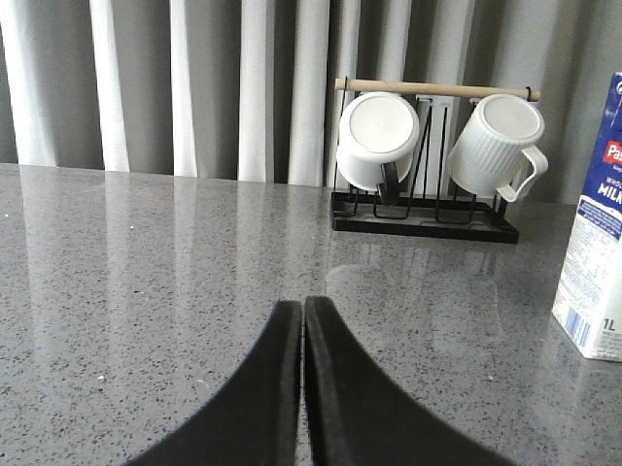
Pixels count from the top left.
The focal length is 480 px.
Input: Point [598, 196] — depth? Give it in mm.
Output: The depth is 363 mm.
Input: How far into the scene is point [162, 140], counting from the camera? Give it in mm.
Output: About 805 mm from the camera.
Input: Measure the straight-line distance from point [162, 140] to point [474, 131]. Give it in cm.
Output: Around 51.0 cm, point to point.
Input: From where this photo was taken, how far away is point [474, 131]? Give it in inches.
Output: Roughly 20.9 in from the viewpoint.
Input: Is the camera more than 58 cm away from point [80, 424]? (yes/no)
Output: No.
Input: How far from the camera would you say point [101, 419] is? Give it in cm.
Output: The camera is 26.9 cm from point [101, 419].
